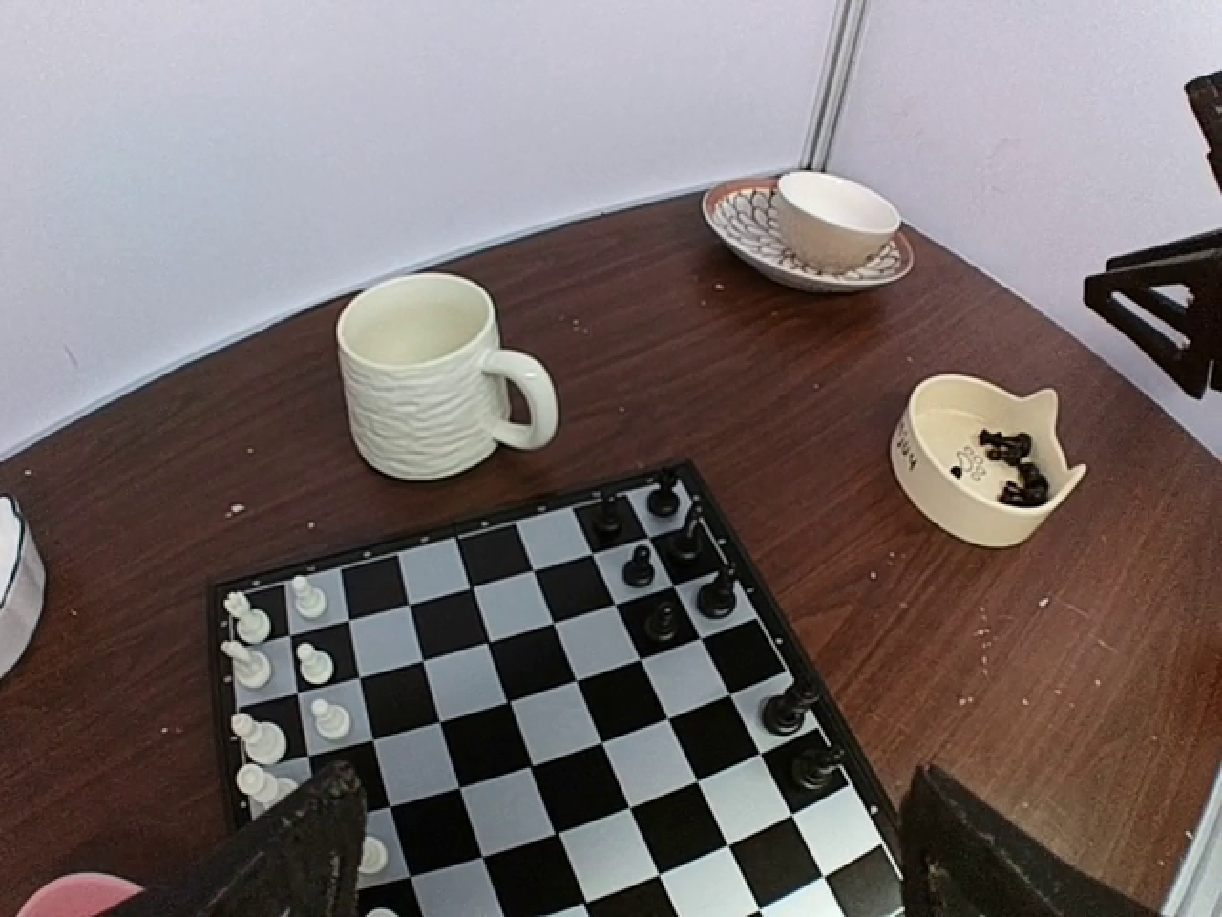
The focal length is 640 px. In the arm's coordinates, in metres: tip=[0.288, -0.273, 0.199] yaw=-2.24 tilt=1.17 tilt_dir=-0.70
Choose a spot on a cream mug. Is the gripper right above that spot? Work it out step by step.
Cream mug: pixel (426, 371)
Going straight down, the gripper lands at: (599, 901)
Gap right in the picture: about -0.098 m
Gap up in the picture: about 0.227 m
Picture right, in the arm's axes = (cos(yaw), sin(yaw)) = (cos(-2.24), sin(-2.24)) = (-0.620, -0.784)
Picture up, in the arm's axes = (-sin(yaw), cos(yaw)) = (0.784, -0.620)
Move = gap right * picture right + gap up * picture up = -0.098 * (-0.620, -0.784) + 0.227 * (0.784, -0.620) = (0.239, -0.064) m
Target = tip + move = (0.288, -0.273) + (0.239, -0.064) = (0.527, -0.337) m
Distance to move = sqrt(0.239^2 + (-0.064)^2) = 0.247 m
Lined up (within 0.02 m)? 0.247 >= 0.02, so no
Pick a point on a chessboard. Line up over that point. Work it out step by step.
Chessboard: pixel (575, 702)
Going straight down, the gripper lands at: (599, 901)
Gap right in the picture: about -0.013 m
Gap up in the picture: about 0.089 m
Picture right, in the arm's axes = (cos(yaw), sin(yaw)) = (cos(-2.24), sin(-2.24)) = (-0.620, -0.784)
Picture up, in the arm's axes = (-sin(yaw), cos(yaw)) = (0.784, -0.620)
Move = gap right * picture right + gap up * picture up = -0.013 * (-0.620, -0.784) + 0.089 * (0.784, -0.620) = (0.078, -0.045) m
Target = tip + move = (0.288, -0.273) + (0.078, -0.045) = (0.366, -0.318) m
Distance to move = sqrt(0.078^2 + (-0.045)^2) = 0.090 m
Lined up already (within 0.02 m)? 0.090 >= 0.02, so no
